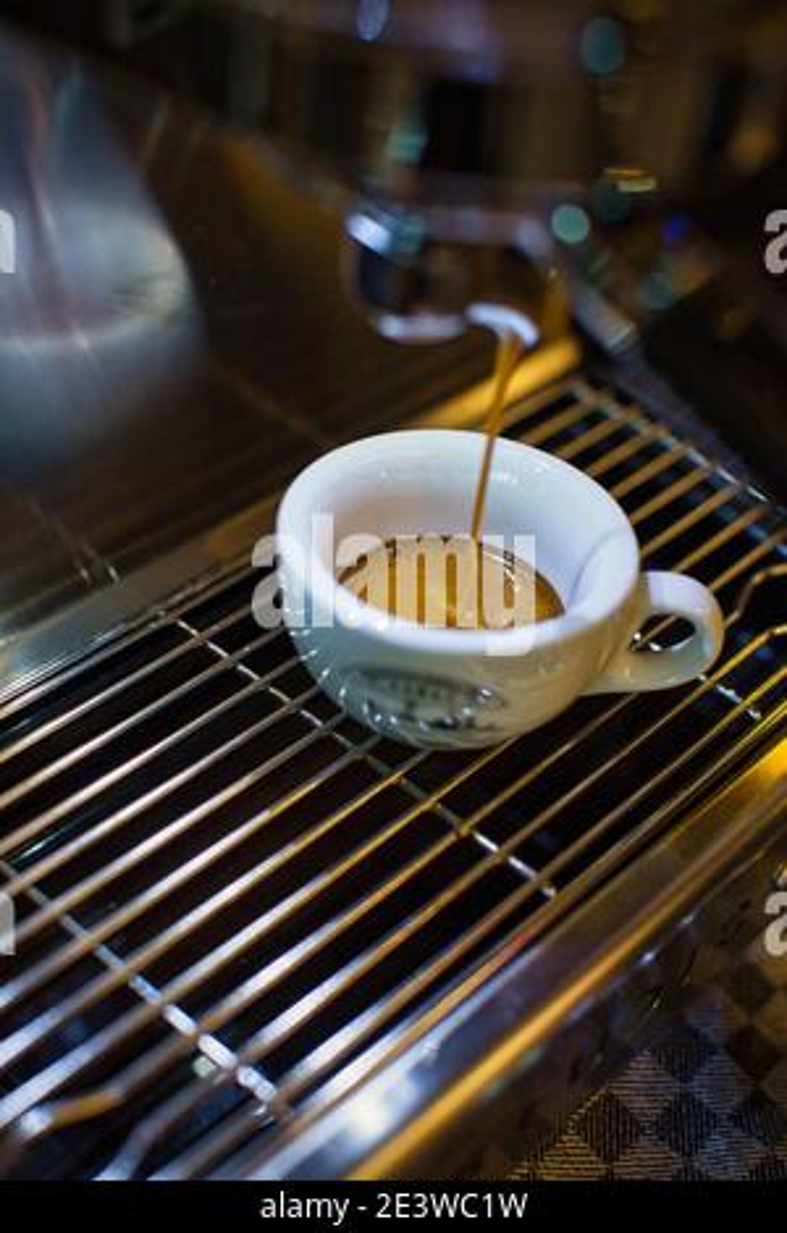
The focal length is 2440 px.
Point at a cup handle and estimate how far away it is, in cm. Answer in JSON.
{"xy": [672, 657], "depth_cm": 45.7}
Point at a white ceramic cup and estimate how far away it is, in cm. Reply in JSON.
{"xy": [476, 662], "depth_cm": 41.9}
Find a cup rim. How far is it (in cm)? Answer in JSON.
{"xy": [431, 633], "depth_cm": 41.8}
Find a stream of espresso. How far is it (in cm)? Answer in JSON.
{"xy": [463, 557], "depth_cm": 45.9}
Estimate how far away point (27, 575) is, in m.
0.477
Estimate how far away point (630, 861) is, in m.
0.435
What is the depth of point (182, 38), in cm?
36.0
